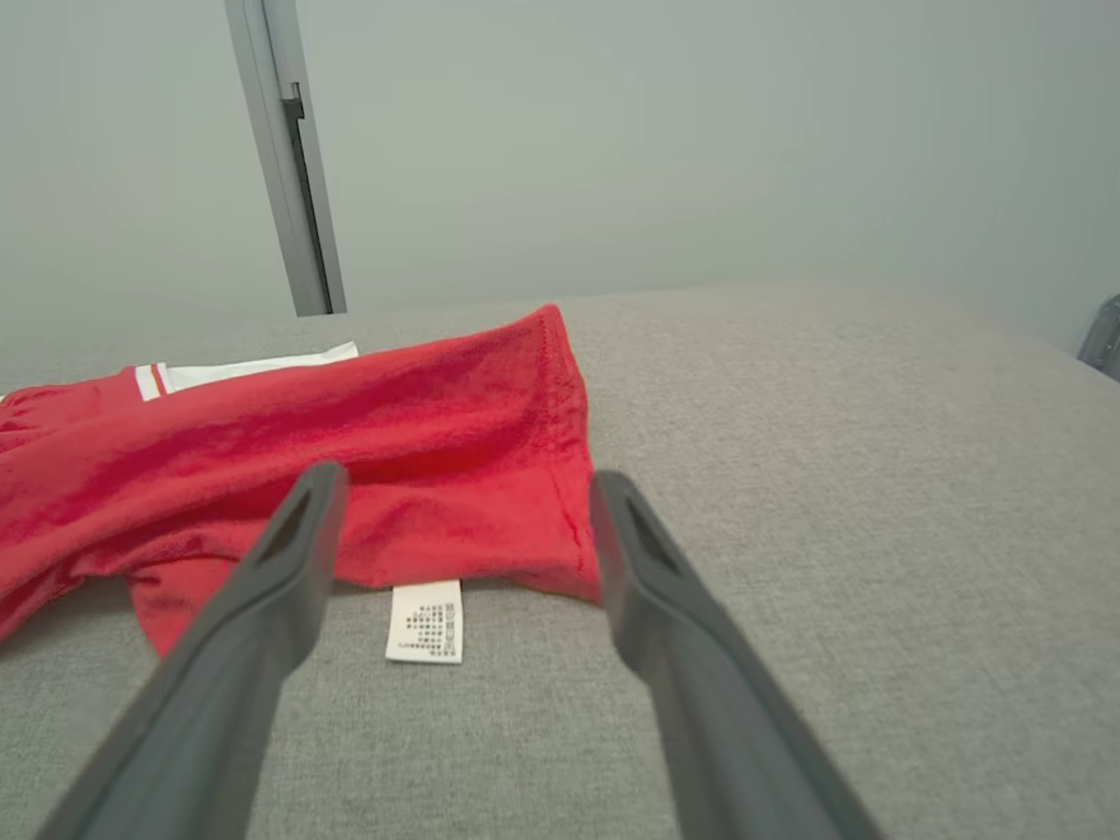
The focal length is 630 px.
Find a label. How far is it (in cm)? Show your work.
Pixel: (427, 605)
Opposite edges: (424, 585), (424, 662)
Size in the image = 662 − 585 = 77 px
Actual size ≈ 2.7 cm
Depth = focal length × actual size ÷ size in the image = 630 × 2.7 ÷ 77 = 22.1 cm
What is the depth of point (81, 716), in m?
0.195
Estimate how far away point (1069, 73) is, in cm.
62.3
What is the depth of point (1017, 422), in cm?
29.8
